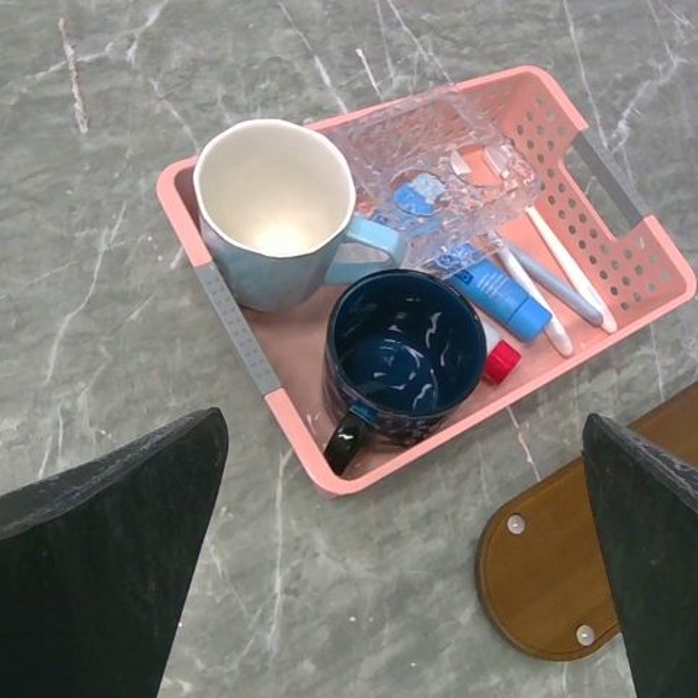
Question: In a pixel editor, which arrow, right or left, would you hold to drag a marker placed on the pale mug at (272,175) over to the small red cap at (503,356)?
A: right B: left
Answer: A

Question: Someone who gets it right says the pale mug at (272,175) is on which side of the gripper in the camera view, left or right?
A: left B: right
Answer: A

